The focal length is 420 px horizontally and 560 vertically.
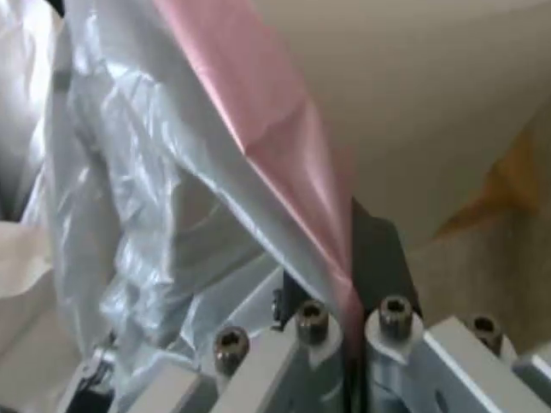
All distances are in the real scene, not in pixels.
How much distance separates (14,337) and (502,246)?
2.064 ft

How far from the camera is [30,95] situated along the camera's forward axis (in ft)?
2.282

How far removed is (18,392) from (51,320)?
65 mm

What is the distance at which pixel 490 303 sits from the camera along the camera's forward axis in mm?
580

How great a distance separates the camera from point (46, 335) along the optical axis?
515 millimetres

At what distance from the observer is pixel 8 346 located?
489 millimetres

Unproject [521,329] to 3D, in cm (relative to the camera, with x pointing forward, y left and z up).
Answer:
(53.7, -32.7, -12.4)

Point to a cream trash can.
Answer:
(407, 33)

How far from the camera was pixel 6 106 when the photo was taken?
0.696m

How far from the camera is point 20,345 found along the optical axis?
0.498m

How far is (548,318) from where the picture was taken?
0.513 metres

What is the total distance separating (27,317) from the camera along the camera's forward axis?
0.495 meters

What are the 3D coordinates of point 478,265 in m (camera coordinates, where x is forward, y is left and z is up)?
(0.607, -0.305, -0.067)
